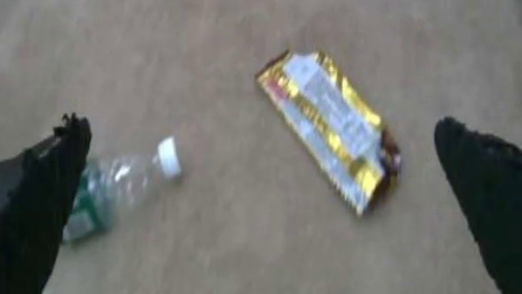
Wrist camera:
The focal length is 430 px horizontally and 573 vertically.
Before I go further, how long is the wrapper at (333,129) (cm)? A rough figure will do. 18 cm
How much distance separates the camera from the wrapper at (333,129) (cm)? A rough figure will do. 44 cm
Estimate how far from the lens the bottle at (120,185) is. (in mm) 449 mm
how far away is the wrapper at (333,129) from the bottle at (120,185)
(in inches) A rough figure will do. 9 in
